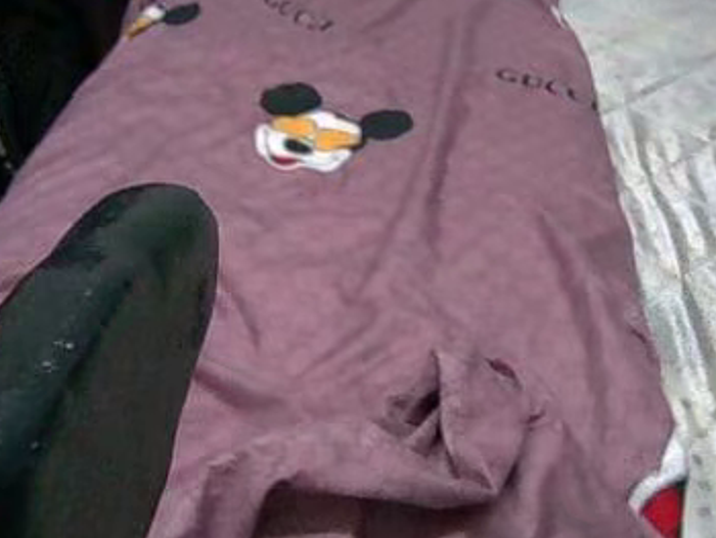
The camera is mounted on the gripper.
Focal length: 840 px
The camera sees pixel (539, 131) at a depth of 69.0 centimetres.
